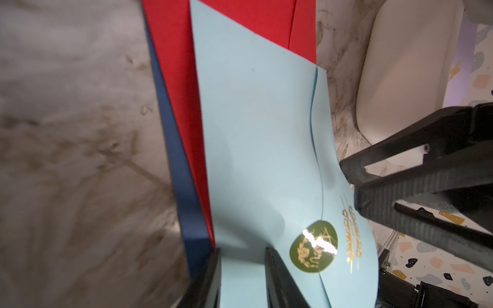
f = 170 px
the light blue envelope near (x=259, y=91) observed depth	9 cm
grip width for the green seal	3 cm
